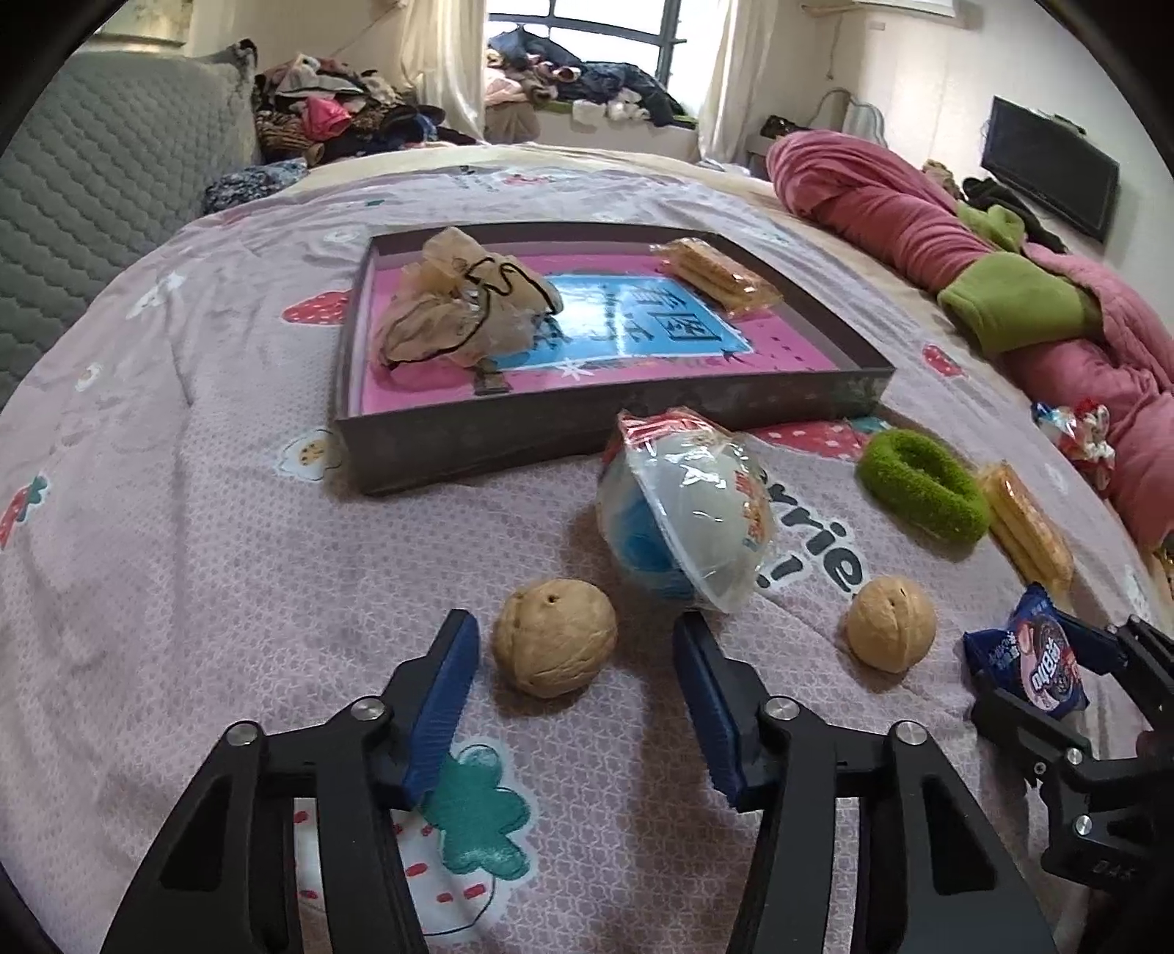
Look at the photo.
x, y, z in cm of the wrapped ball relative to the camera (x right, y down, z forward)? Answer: (2.7, 0.3, 11.2)
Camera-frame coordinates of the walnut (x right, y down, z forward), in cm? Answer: (-0.6, 3.2, 10.5)
